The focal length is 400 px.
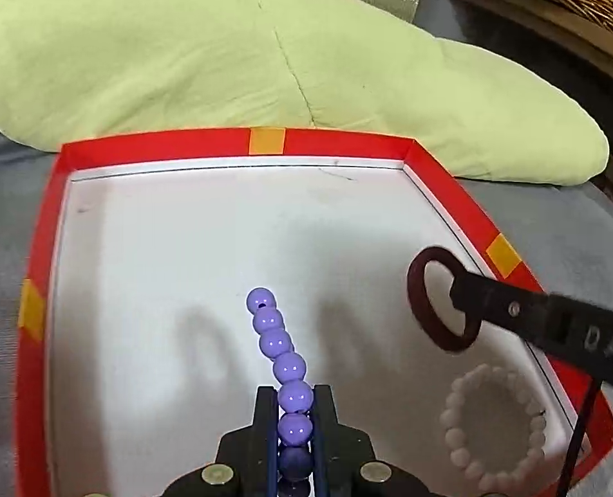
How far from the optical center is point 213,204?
0.24m

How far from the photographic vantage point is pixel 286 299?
19.6 centimetres

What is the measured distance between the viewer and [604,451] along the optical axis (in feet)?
0.47

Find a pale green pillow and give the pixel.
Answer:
[185, 42]

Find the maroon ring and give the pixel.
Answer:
[436,305]

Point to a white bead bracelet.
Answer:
(494, 437)

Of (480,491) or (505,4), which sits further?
(505,4)

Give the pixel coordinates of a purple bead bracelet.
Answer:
(279, 353)

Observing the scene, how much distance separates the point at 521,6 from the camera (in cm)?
56.7

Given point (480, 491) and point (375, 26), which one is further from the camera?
point (375, 26)

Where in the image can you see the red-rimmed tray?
[34, 370]

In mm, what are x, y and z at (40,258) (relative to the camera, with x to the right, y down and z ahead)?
(-126, 1, 157)

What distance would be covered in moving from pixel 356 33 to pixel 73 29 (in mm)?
210

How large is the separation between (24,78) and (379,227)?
0.26m

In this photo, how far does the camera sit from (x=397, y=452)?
149 millimetres

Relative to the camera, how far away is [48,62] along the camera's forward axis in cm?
20.1

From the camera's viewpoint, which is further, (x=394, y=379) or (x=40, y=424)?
(x=394, y=379)

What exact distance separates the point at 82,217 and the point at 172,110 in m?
0.10

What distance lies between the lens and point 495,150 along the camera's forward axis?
13.42 inches

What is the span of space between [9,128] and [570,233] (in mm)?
515

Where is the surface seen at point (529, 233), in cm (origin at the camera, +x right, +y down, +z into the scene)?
(20.6, -1.9, 32.4)

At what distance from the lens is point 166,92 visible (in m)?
0.25
